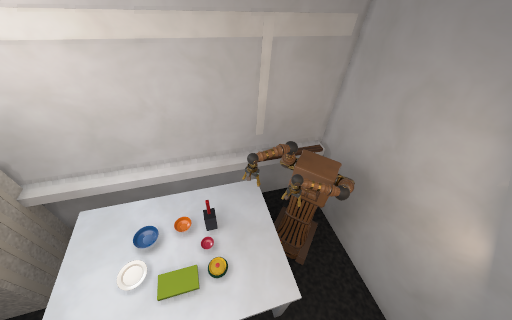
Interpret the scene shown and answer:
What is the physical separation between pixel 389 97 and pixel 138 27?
1.78 meters

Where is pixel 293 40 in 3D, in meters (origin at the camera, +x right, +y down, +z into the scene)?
(0.291, -0.928, 1.596)

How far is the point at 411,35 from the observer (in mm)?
1323

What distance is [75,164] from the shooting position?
1791mm

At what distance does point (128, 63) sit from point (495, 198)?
89.96 inches

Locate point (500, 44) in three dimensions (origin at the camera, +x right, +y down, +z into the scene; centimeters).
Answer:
(113.6, -53.7, 95.6)

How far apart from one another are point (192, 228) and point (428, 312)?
1885 mm

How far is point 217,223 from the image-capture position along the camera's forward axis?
5.695 ft

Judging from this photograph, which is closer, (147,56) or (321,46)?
(147,56)

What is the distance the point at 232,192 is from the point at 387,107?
58.18 inches

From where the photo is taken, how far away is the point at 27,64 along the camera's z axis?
4.089 feet

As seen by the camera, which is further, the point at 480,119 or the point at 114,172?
the point at 114,172

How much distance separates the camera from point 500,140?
100.6 centimetres

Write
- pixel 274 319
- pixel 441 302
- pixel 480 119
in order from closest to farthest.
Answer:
pixel 480 119
pixel 441 302
pixel 274 319

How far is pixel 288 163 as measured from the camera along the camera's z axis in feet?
5.26

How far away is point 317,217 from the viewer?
105.28 inches

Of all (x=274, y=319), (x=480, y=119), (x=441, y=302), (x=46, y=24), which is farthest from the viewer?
(x=274, y=319)

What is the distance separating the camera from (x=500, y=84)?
97.6 cm

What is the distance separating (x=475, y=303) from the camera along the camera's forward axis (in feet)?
3.99

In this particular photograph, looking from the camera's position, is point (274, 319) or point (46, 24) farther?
point (274, 319)

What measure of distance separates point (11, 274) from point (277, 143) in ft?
8.02

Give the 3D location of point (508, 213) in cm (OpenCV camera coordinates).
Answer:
(125.3, 26.5, 102.0)

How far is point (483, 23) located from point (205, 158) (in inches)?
82.47
